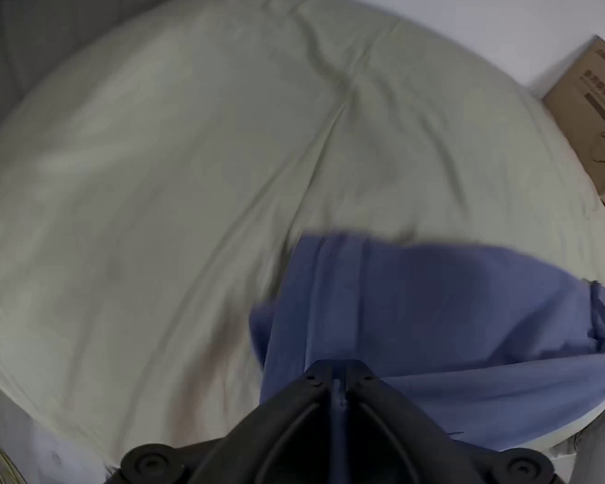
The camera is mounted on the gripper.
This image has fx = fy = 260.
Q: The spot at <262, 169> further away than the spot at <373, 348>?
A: yes
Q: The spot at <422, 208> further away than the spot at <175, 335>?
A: yes
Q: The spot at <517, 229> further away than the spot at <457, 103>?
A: no
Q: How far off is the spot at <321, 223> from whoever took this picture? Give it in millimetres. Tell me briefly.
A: Approximately 192 mm.
